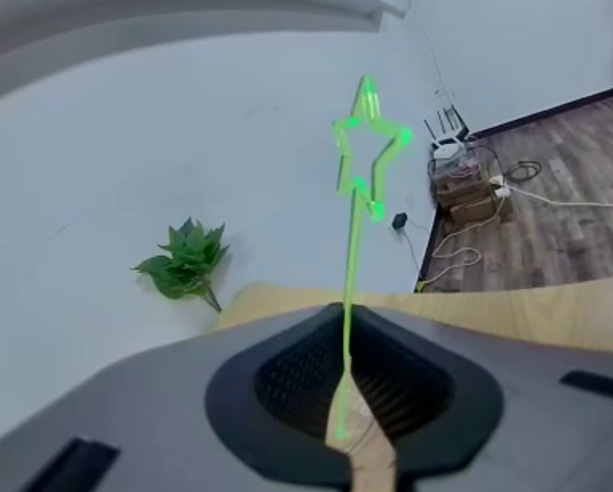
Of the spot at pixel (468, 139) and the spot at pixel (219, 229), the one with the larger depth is the spot at pixel (468, 139).
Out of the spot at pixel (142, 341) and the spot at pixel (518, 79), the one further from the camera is the spot at pixel (518, 79).
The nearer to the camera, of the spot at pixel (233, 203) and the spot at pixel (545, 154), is the spot at pixel (233, 203).
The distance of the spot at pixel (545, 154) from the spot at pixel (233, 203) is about 215.4 cm.
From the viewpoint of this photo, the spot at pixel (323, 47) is 82.6 cm away.
